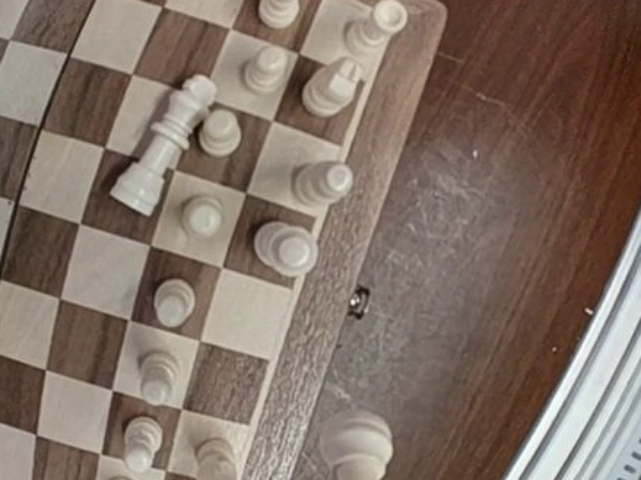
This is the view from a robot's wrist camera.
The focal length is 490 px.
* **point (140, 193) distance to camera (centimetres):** 17
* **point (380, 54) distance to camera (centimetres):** 20
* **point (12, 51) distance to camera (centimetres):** 17
